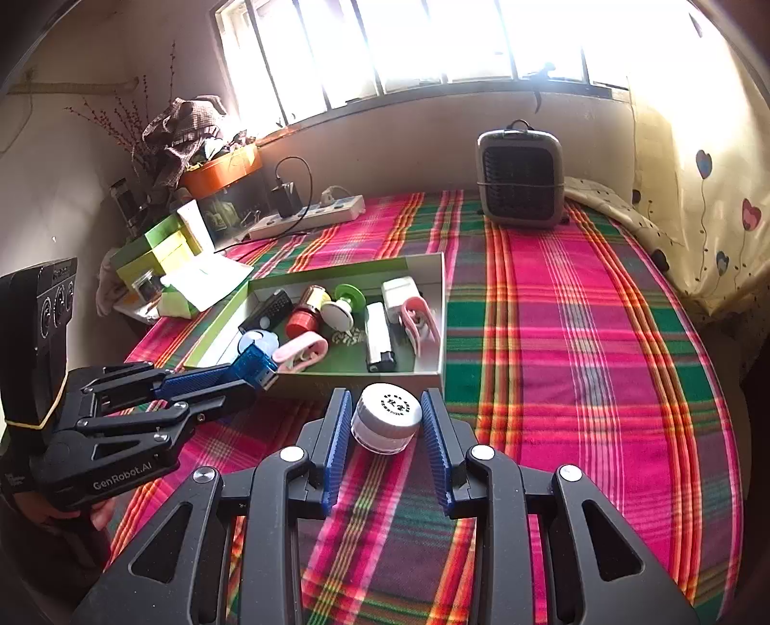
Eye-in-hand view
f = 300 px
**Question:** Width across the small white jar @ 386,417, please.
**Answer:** The breadth of the small white jar @ 386,417 is about 0.026 metres.

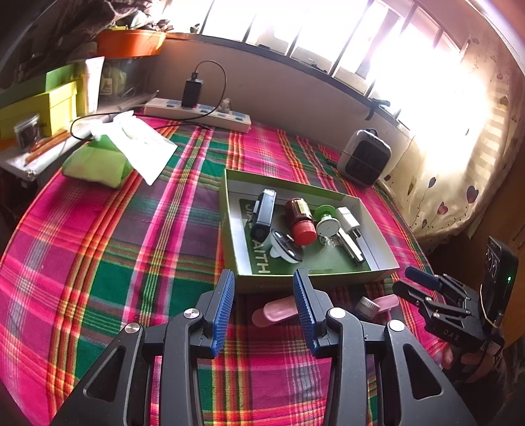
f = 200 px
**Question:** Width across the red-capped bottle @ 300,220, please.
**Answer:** The breadth of the red-capped bottle @ 300,220 is about 0.029 metres.

